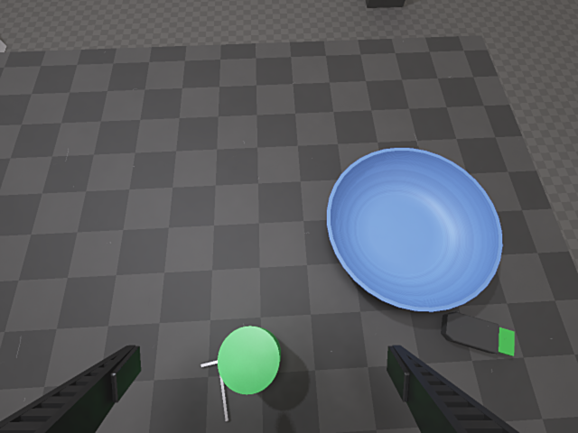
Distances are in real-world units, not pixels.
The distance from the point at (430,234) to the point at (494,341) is 10 centimetres.
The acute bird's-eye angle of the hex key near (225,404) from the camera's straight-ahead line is 13 deg.
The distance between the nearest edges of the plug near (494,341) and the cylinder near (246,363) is 14 centimetres.
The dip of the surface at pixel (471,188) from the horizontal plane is 66 deg.
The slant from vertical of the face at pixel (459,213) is 50 deg.
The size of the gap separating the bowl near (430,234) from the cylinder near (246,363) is 8 centimetres.
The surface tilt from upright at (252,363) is 90 deg.
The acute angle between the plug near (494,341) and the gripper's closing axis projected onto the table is 16 deg.
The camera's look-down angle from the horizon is 69 deg.
